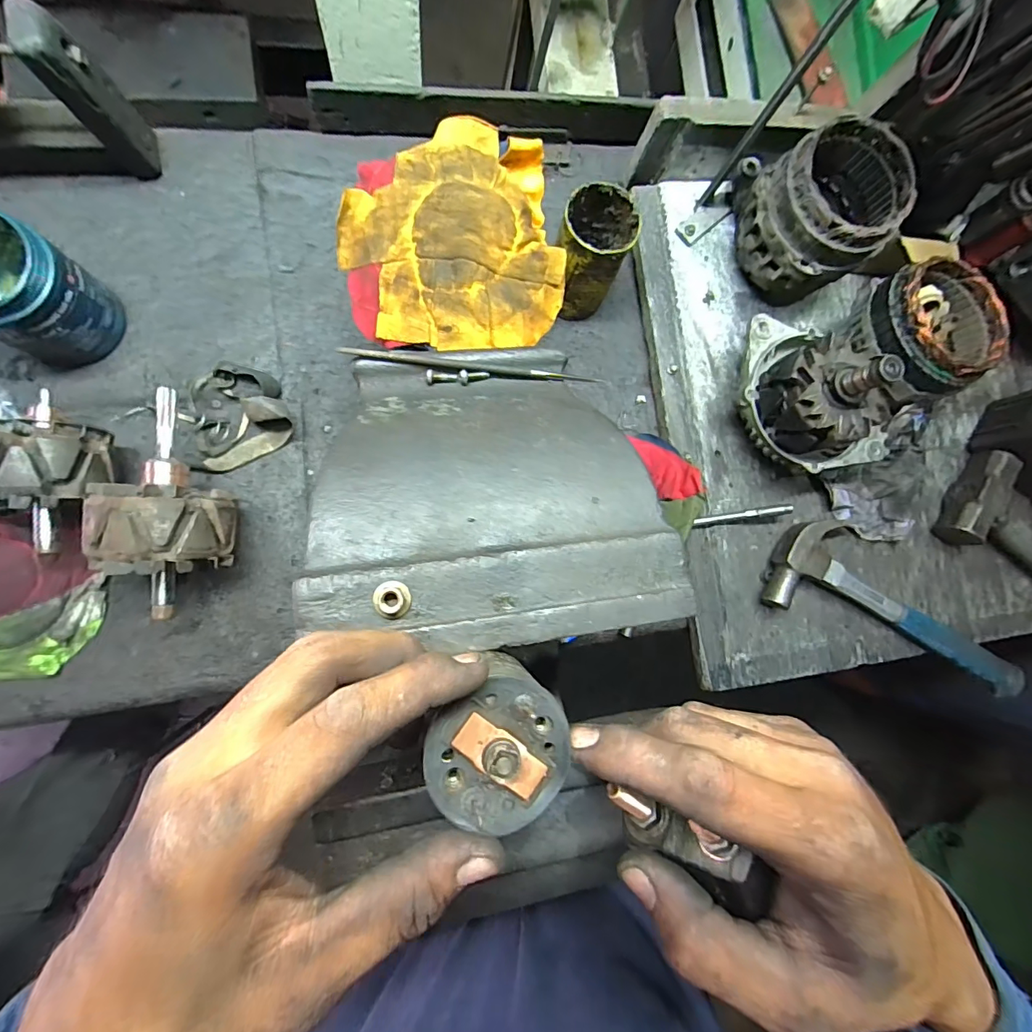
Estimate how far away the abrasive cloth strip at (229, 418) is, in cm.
44.8
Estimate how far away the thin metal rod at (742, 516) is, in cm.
49.8
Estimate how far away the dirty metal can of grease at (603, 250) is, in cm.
48.4
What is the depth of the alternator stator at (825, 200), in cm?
48.1
